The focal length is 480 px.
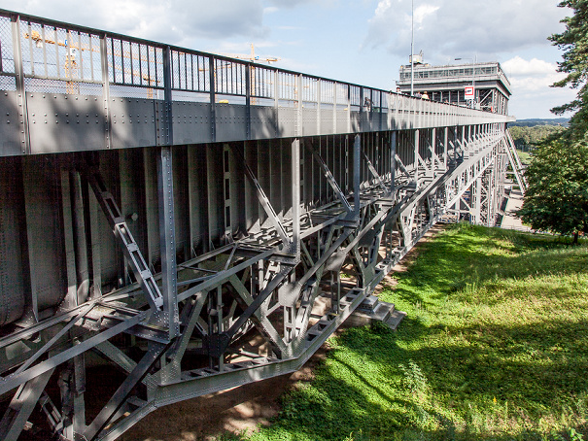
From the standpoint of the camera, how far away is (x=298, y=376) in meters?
13.0

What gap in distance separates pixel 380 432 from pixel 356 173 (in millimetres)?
6234

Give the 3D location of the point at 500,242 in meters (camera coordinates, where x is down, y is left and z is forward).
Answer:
(1.35, -12.77, 30.27)

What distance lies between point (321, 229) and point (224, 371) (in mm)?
4508

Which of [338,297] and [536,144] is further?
[536,144]

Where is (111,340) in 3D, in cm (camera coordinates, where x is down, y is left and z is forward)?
(237, 361, 934)

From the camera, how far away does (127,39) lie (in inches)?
217

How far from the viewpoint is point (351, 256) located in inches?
580

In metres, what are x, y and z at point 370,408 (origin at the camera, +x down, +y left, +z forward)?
(4.57, -1.86, 11.74)

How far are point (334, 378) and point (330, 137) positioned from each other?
673cm

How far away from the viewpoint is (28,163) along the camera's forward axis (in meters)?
5.98

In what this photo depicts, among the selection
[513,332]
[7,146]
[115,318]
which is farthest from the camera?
[513,332]

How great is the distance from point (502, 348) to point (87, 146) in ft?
42.4

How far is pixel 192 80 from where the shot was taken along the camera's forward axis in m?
6.69

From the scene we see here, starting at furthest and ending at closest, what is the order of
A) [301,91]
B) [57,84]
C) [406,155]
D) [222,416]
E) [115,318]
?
[406,155], [222,416], [301,91], [115,318], [57,84]

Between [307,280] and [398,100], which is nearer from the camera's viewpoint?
[307,280]

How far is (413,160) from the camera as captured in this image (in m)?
23.2

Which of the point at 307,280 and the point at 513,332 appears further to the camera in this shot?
the point at 513,332

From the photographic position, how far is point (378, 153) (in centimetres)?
1793

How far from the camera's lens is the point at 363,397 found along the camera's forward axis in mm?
12224

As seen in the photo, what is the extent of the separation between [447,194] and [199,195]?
1959 centimetres

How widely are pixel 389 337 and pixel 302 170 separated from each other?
21.7 ft

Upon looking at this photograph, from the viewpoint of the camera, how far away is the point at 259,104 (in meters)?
8.69
